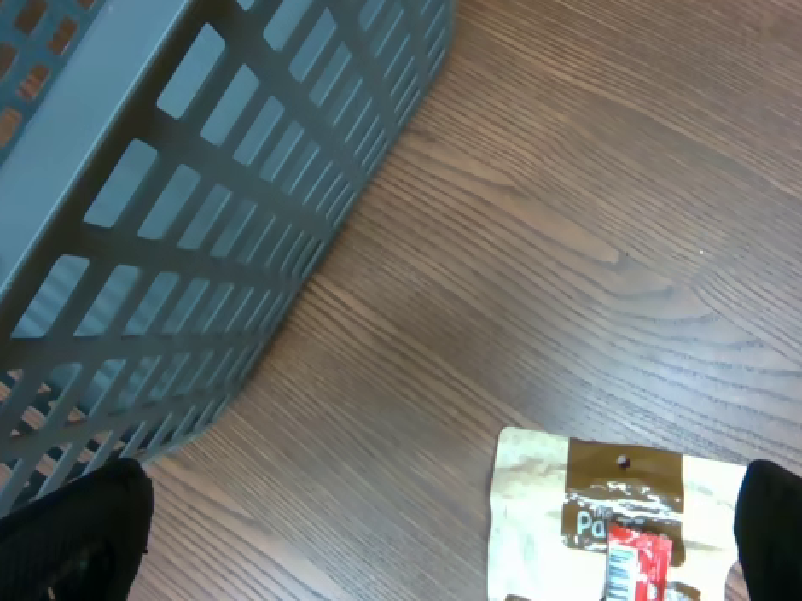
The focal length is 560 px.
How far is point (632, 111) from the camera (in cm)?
37.1
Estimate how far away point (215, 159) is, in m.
0.180
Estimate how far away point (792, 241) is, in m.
0.350
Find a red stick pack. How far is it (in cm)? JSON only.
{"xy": [637, 555], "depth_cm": 31.1}
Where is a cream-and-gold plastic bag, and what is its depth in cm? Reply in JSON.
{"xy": [574, 484], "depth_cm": 33.7}
